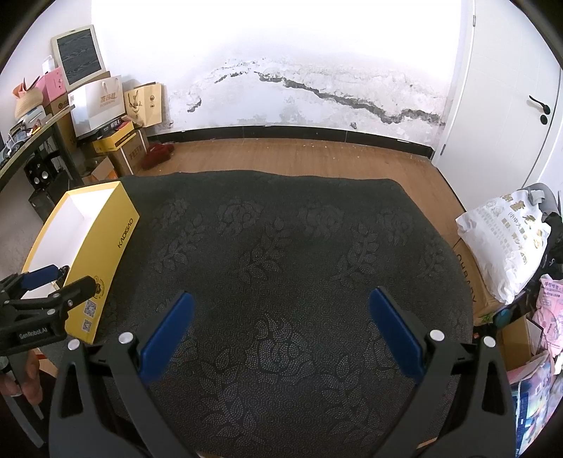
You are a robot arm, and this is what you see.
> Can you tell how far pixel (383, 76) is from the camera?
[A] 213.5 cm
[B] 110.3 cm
[B] 110.3 cm
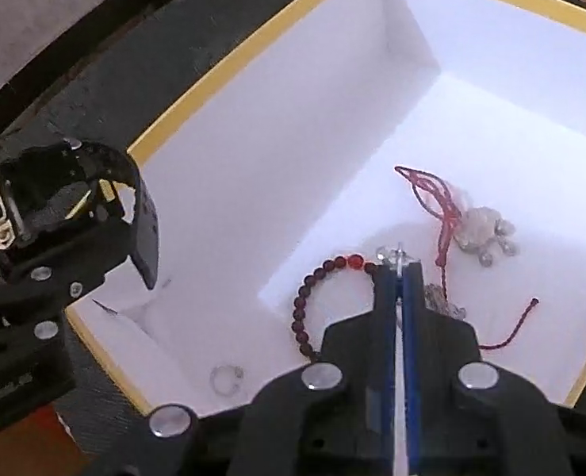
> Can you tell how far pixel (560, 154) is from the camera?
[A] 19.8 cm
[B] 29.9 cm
[B] 29.9 cm
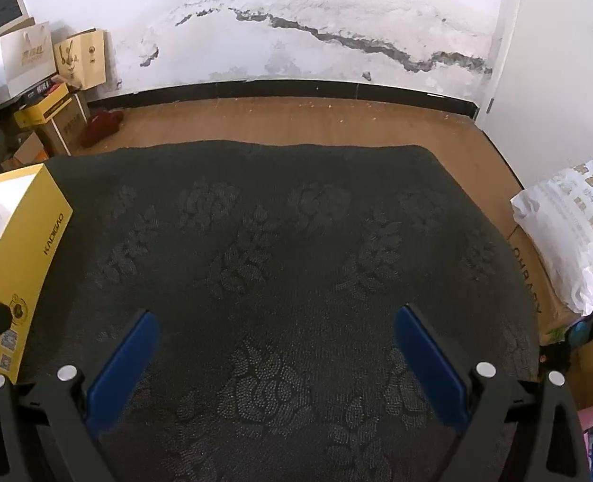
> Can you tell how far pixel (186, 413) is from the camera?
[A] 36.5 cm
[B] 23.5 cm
[B] 23.5 cm
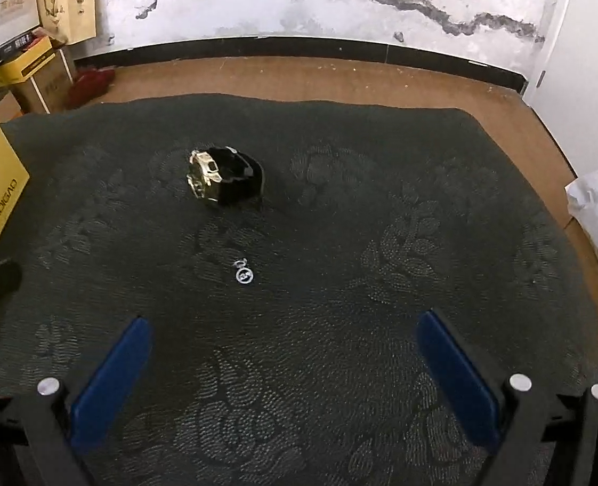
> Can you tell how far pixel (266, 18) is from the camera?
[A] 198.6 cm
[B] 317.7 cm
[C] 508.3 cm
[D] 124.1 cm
[D] 124.1 cm
